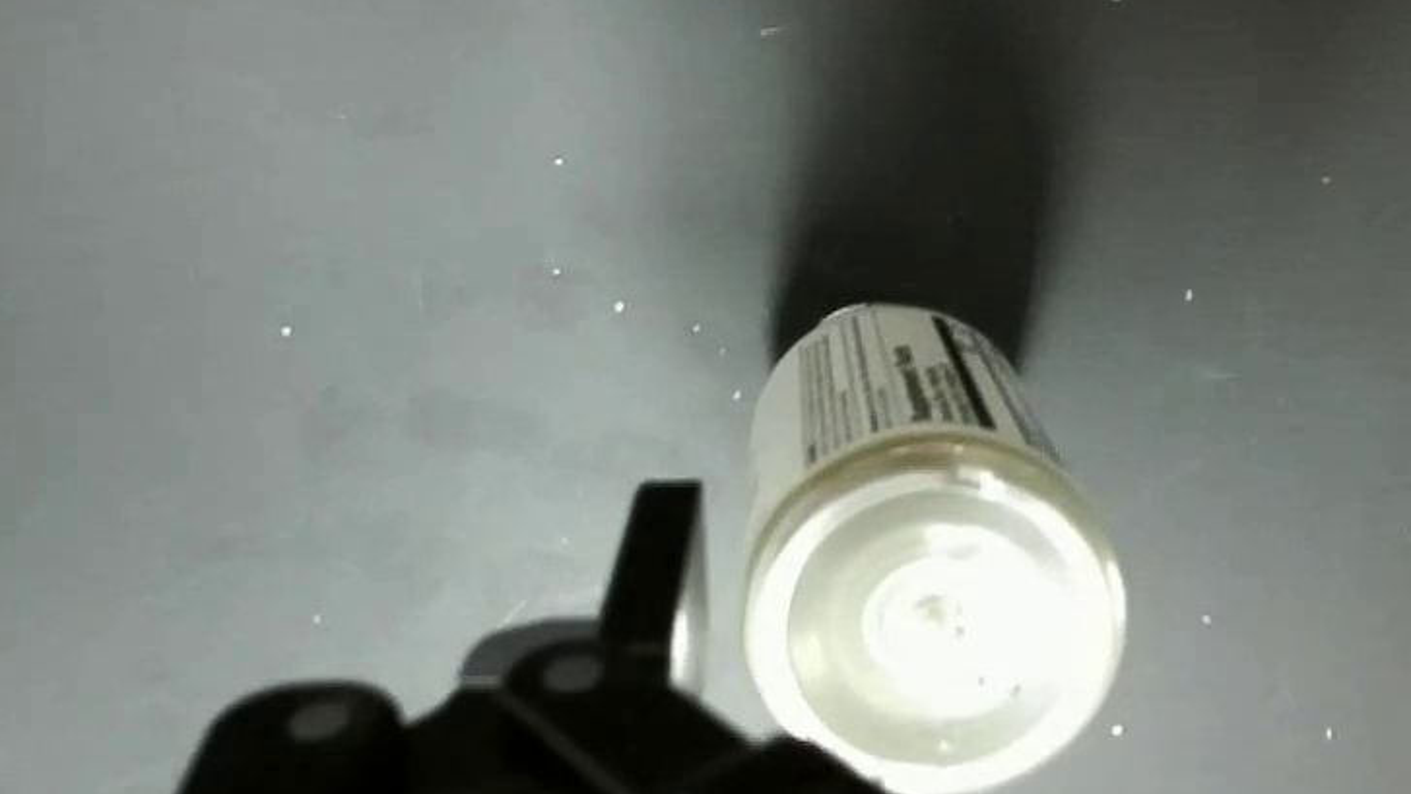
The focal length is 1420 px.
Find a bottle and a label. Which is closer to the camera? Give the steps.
Bottle: at (932, 556), depth ~ 17.8 cm
Label: at (893, 385), depth ~ 20.5 cm
Depths: 17.8 < 20.5
Closer: bottle
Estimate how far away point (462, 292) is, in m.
0.275
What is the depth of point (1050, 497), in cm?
17.8
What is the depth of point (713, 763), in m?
0.097
